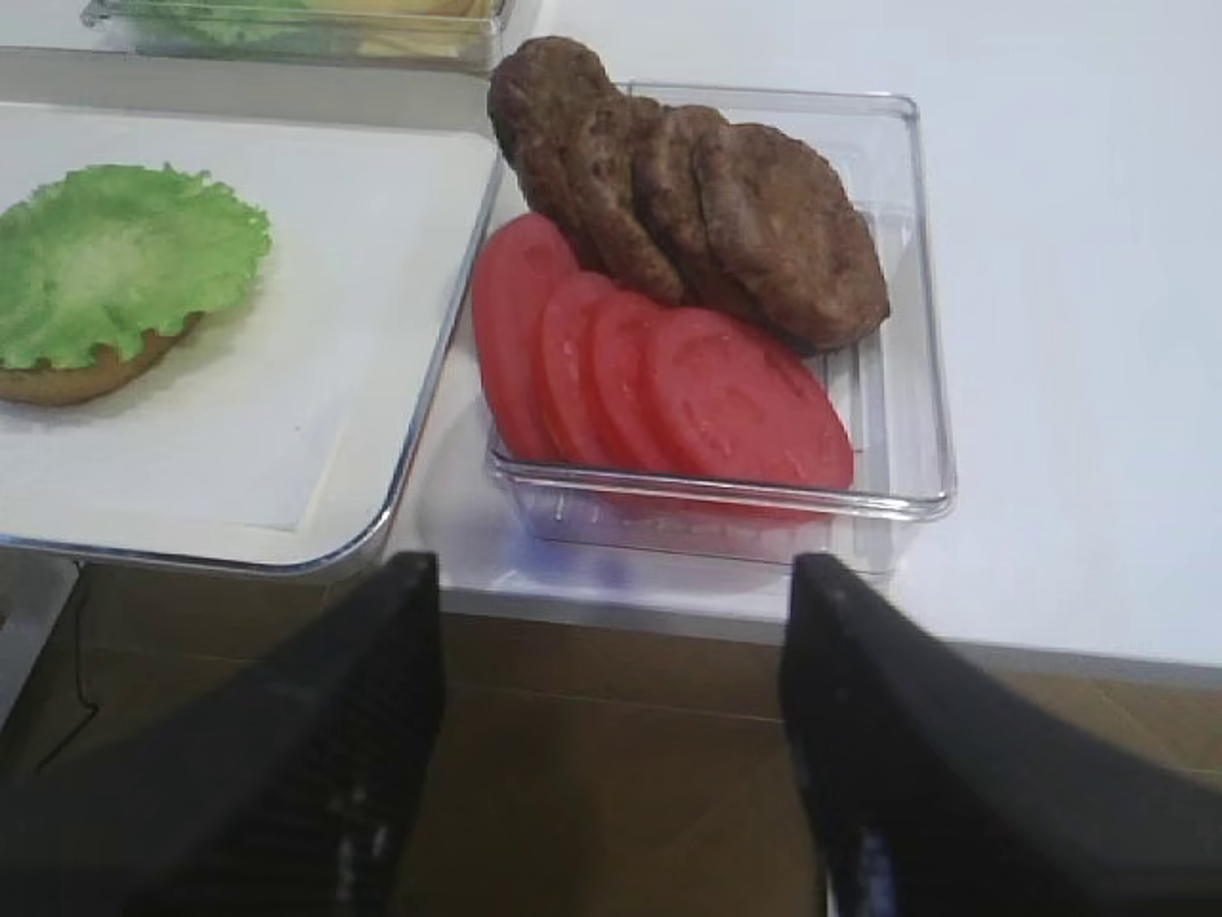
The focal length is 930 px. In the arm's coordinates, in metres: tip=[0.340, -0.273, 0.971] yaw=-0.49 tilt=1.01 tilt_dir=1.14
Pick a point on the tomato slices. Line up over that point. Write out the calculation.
Tomato slices: pixel (657, 373)
Where the gripper would land: (660, 866)
Error right in the picture: about 0.004 m
Error up in the picture: about 0.126 m
Picture right, in the arm's axes = (cos(yaw), sin(yaw)) = (cos(-0.49), sin(-0.49)) = (0.882, -0.471)
Picture up, in the arm's axes = (-sin(yaw), cos(yaw)) = (0.471, 0.882)
Move = error right * picture right + error up * picture up = 0.004 * (0.882, -0.471) + 0.126 * (0.471, 0.882) = (0.063, 0.109) m
New position = tip + move = (0.340, -0.273) + (0.063, 0.109) = (0.403, -0.164) m
Length of the move = sqrt(0.063^2 + 0.109^2) = 0.126 m
Lined up to begin with (within 0.02 m)? 0.126 >= 0.02, so no
